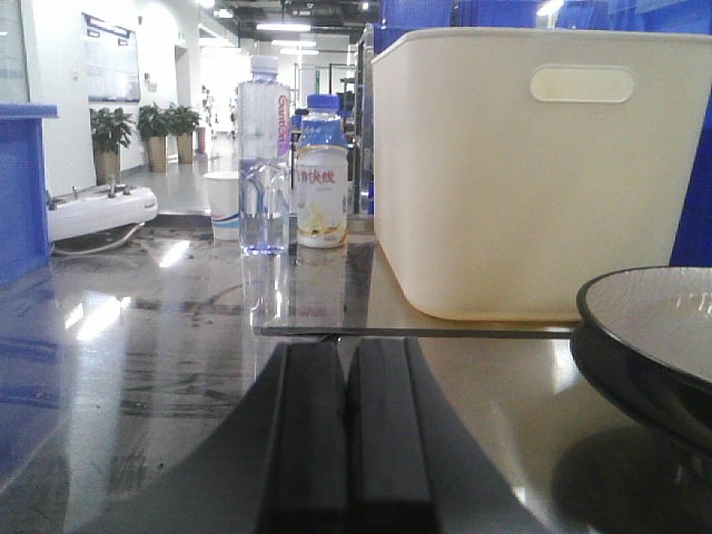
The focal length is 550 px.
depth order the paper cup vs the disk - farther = The paper cup
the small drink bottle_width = 6 centimeters
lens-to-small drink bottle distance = 65 centimeters
